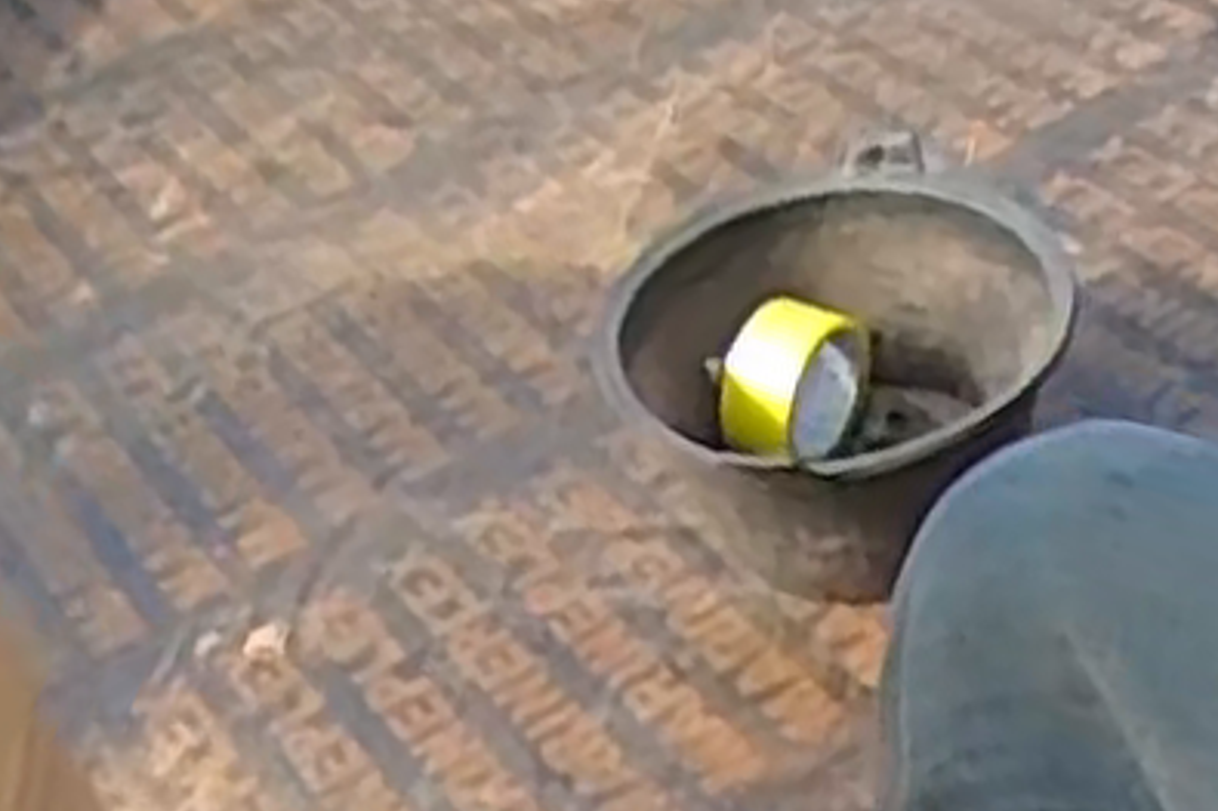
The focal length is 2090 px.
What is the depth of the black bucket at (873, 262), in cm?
118.4
